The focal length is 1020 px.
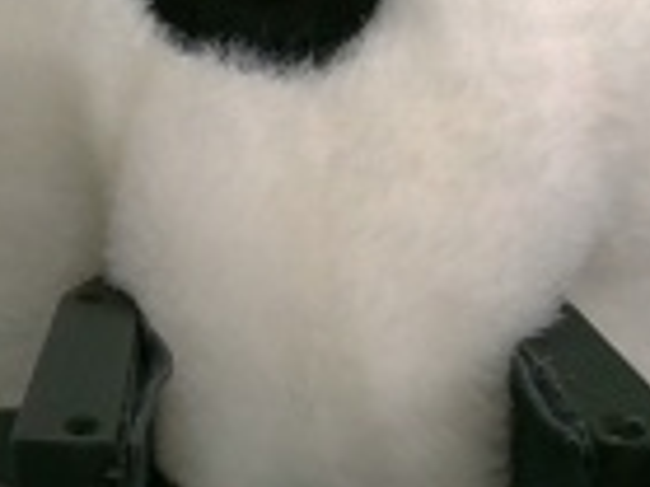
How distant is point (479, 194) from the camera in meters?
0.090

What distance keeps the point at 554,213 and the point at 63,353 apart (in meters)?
0.041

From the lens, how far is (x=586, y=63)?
9.5cm

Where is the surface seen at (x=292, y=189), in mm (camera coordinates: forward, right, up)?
(96, -3, 5)

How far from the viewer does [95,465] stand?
6.8 cm

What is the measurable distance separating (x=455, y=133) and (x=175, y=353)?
0.033 metres

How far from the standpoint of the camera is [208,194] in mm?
95

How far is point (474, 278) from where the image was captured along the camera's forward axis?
8.1 centimetres

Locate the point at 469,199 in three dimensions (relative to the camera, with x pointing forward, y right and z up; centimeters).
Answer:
(9.0, 1.2, 0.4)

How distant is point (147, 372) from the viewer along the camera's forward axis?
0.083 metres

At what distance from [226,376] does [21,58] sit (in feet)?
0.105

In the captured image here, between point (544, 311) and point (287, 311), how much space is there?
0.073 ft

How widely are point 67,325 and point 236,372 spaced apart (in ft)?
0.048

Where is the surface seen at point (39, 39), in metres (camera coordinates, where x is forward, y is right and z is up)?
(0.085, -0.024, 0.017)

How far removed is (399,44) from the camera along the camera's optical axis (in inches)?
3.87

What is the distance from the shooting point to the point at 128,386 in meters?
0.076

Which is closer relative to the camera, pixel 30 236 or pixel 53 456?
pixel 53 456

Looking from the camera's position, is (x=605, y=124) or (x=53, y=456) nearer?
(x=53, y=456)

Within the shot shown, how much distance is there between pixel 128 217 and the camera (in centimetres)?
8.5

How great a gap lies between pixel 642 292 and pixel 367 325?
1.05 inches
